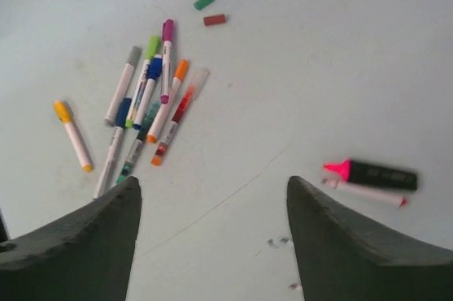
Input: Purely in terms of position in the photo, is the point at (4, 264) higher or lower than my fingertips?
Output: lower
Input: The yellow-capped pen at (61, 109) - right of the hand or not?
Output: no
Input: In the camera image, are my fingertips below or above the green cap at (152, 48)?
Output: below
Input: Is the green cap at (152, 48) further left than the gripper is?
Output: yes
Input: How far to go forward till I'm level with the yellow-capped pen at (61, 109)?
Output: 23.7 centimetres
